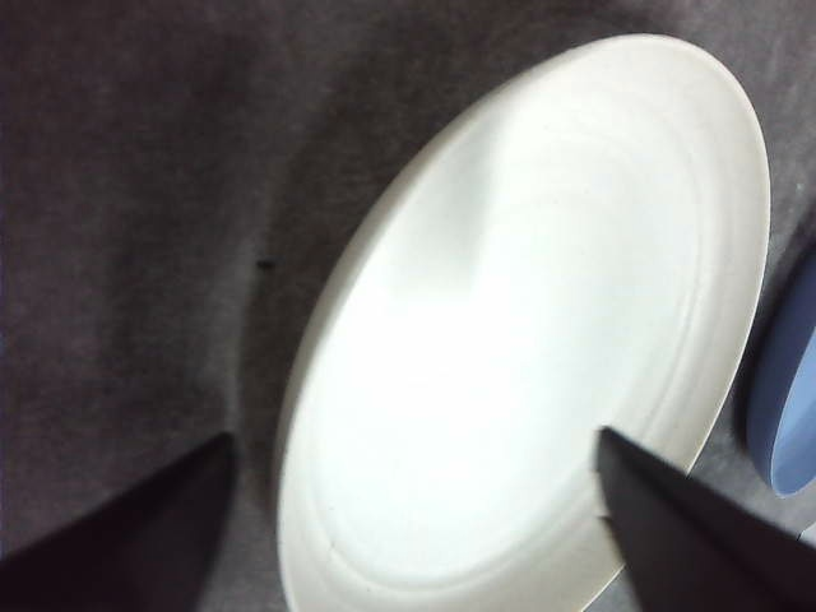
forward reach from the fingertips to the white plate located at (536, 332) = 0.063m
L/R of the white plate located at (536, 332) w.r.t. gripper = right
